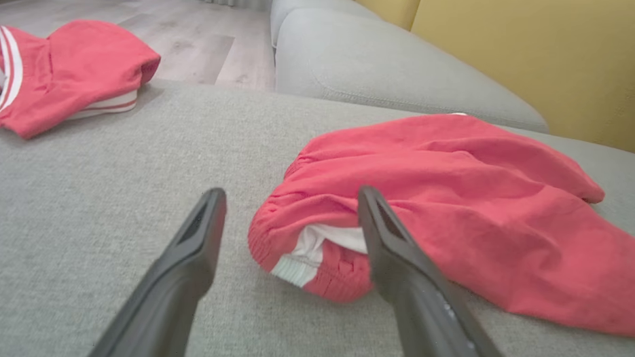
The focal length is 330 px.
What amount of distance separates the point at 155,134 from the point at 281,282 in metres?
0.18

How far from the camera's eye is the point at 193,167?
0.812ft

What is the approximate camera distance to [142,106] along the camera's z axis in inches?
12.46

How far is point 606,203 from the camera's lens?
0.34 metres

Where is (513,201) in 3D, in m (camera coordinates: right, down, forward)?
(0.136, 0.016, 0.240)

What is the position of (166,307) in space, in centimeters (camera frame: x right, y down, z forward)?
(-3.1, 2.6, 6.5)

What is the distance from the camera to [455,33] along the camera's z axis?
1240 mm

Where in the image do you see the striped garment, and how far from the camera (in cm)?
[59, 72], 29.3 cm

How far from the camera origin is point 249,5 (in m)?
3.39

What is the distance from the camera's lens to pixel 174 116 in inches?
12.21

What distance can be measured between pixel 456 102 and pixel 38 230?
701 millimetres

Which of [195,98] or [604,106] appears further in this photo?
[604,106]

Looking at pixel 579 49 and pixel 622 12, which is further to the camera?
pixel 579 49

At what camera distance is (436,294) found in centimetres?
7.2

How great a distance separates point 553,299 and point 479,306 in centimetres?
4.5

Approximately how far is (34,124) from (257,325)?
0.23 m

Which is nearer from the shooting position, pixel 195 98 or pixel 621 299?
pixel 621 299

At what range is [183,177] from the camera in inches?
9.29
